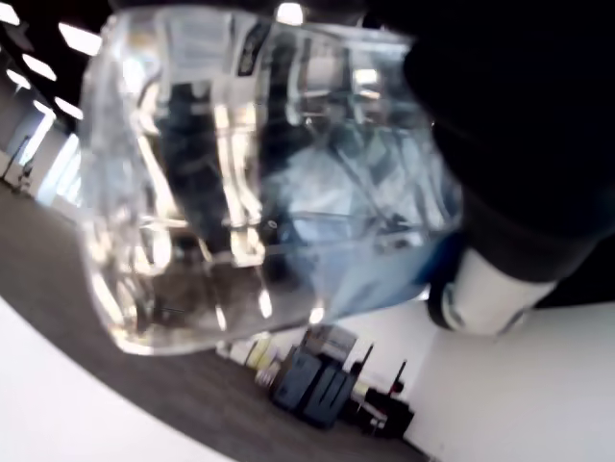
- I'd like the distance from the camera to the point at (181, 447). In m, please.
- That's 0.492 m.
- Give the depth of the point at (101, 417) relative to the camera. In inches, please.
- Depth: 16.8 in.
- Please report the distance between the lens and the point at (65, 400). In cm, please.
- 39.7 cm.
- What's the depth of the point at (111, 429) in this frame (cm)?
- 41.5 cm from the camera.
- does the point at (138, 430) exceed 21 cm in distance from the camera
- yes
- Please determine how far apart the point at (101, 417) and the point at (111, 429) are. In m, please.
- About 0.025 m, straight-line.
